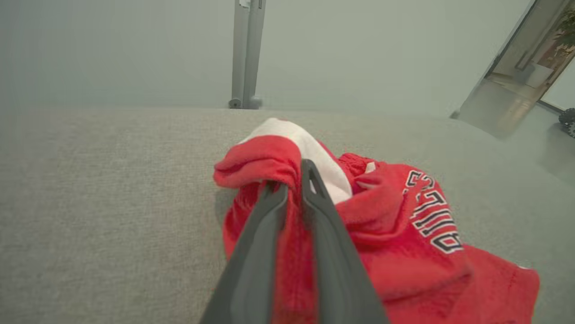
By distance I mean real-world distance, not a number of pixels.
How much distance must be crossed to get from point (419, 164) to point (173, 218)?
0.287 metres

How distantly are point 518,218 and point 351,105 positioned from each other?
59.4 cm

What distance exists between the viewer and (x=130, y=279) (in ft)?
0.413

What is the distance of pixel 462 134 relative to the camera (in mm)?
423

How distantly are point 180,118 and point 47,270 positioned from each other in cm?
19.0

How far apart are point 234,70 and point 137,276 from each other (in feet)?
1.801

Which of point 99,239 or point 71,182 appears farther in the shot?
point 71,182

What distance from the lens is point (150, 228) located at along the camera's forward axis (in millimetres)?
151

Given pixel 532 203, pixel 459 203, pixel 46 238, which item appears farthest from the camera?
pixel 532 203

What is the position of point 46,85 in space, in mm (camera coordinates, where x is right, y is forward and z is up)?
(-542, 463, 154)

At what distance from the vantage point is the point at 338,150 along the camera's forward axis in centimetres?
27.2

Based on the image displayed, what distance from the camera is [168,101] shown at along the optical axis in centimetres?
57.8

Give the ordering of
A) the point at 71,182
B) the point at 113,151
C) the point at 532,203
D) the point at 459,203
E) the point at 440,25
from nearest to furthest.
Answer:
the point at 71,182 < the point at 113,151 < the point at 459,203 < the point at 532,203 < the point at 440,25

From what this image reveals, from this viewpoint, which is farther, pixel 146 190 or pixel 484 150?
pixel 484 150

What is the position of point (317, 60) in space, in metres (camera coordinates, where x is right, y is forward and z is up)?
(0.087, 0.641, 0.274)

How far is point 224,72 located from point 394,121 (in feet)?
1.420

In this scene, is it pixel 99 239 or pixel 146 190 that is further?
pixel 146 190

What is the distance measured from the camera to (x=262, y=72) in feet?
2.039

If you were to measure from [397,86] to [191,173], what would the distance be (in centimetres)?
81.0

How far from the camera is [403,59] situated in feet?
2.382

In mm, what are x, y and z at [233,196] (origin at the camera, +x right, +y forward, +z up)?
(-46, 186, -36)

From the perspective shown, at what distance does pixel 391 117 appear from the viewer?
1.358 ft

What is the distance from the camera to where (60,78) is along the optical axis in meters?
0.464
